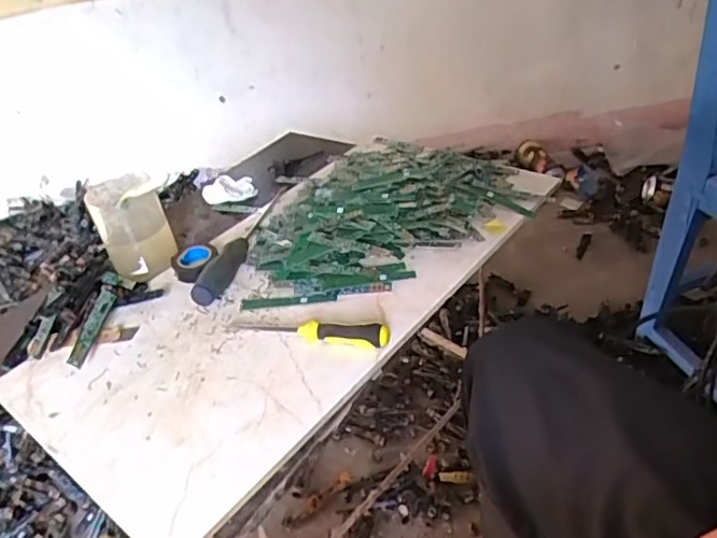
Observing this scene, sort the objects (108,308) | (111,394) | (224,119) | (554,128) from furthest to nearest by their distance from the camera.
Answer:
(224,119)
(554,128)
(108,308)
(111,394)

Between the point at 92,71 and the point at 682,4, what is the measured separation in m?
1.19

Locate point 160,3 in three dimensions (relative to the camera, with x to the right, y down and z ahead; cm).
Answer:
(-42.0, -56.4, 128.3)

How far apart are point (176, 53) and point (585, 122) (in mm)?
887

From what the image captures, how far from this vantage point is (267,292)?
0.62 metres

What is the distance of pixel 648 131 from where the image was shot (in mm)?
1176

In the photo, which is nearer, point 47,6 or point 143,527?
point 143,527

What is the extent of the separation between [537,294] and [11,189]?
1262 mm

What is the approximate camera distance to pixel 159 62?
4.434 ft

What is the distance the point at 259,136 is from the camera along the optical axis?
139.5cm

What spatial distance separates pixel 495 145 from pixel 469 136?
0.198ft

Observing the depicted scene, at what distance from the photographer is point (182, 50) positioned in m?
1.33

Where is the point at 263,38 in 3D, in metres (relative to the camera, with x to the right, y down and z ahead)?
(-0.205, -0.496, 1.297)

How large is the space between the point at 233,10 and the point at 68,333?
923mm

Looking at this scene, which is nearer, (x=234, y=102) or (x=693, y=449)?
(x=693, y=449)

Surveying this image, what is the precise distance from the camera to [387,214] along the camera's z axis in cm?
65.5

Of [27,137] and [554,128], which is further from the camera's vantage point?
[27,137]

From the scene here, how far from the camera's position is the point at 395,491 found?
89.1 centimetres

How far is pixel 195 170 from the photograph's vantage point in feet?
4.83

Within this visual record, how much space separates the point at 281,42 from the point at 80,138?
0.55 m

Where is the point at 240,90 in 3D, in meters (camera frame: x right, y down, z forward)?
(-0.266, -0.401, 1.360)

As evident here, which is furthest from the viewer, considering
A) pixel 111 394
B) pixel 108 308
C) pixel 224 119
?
pixel 224 119

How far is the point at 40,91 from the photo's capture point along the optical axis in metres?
1.38
